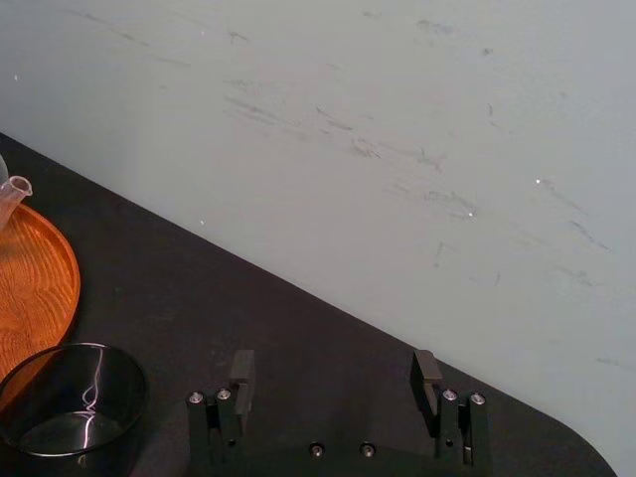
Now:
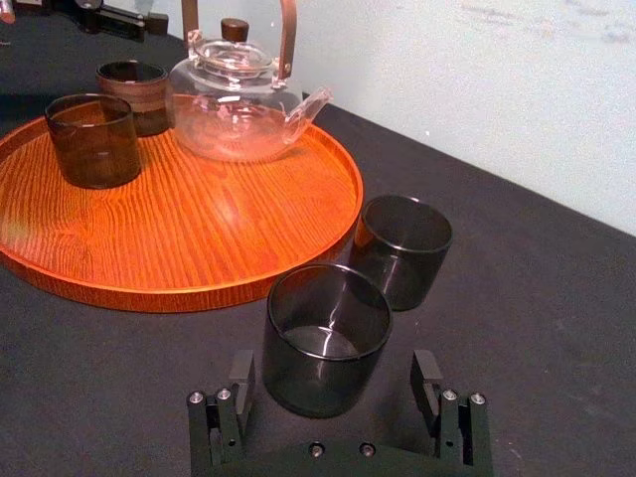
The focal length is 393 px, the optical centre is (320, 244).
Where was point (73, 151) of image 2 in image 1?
out of view
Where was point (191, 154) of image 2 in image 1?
out of view
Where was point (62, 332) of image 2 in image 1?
out of view
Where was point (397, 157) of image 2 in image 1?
[157, 255]
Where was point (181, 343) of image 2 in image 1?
out of view
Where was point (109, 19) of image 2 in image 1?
out of view
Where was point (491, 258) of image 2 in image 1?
hidden
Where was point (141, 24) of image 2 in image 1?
out of view
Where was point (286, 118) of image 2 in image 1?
out of view
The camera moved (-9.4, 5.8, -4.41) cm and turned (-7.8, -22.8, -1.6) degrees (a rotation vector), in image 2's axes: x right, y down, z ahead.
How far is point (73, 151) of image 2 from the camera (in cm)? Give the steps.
Match in image 1: out of view, so can't triangulate
Depth by eye ~ 31.1 cm
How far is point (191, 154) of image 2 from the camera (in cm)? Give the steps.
Match in image 1: out of view, so can't triangulate
Depth by eye ~ 41.0 cm
